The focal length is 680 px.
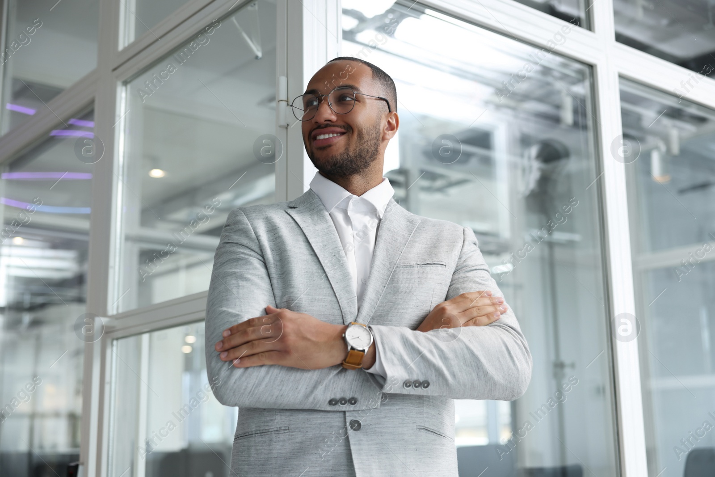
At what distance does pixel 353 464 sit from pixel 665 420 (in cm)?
244

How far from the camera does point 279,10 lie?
2.01 meters

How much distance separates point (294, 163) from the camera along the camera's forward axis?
74.4 inches

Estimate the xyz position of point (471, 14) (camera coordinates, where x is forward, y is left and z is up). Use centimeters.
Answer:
(235, -39, 77)

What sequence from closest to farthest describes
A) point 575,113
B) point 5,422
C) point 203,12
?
point 203,12
point 575,113
point 5,422

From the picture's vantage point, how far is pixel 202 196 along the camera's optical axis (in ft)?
7.90

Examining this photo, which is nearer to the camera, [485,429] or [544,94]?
[544,94]

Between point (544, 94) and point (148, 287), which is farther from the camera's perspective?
point (544, 94)

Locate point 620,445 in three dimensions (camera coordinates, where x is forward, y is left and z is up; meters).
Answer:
(2.38, -0.92, -0.73)

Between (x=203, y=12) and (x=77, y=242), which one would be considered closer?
(x=203, y=12)

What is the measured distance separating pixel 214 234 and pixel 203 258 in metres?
0.12

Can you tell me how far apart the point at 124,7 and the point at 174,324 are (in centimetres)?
149

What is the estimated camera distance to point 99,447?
258cm

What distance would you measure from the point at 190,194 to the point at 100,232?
566mm

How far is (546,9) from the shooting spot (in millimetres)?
2590

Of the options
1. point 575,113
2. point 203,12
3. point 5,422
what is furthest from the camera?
point 5,422

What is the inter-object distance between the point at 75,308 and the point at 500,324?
235 centimetres

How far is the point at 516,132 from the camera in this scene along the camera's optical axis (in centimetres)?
425

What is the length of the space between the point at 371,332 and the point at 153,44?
1855 millimetres

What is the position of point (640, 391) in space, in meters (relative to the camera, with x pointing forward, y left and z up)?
(2.46, -1.03, -0.56)

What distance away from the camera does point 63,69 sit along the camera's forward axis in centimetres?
341

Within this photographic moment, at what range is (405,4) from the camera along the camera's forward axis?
2.23 m

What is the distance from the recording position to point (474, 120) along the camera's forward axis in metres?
3.71
